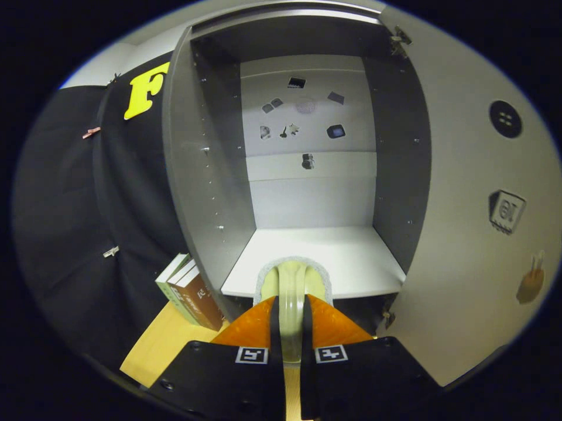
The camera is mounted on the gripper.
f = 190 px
How far is the cabinet at x=205, y=175 from where the picture was taken?
1. 0.067 m
2. 0.635 m
3. 0.300 m
4. 0.142 m
3
From where this photo was taken, how far away is the white shelf at x=357, y=257?
1. 0.197 m
2. 0.364 m
3. 0.674 m
2
Camera distance of the spot at x=205, y=204?
1. 0.145 m
2. 0.626 m
3. 0.301 m
4. 0.070 m
3
What depth would a depth sensor at the camera report for the spot at x=384, y=260?
1. 0.217 m
2. 0.339 m
2
Which is more close to camera, the spot at x=370, y=230 or the spot at x=169, y=283?
1. the spot at x=169, y=283
2. the spot at x=370, y=230
1
Estimate depth: the spot at x=390, y=235.
1. 0.374 m
2. 0.764 m
1
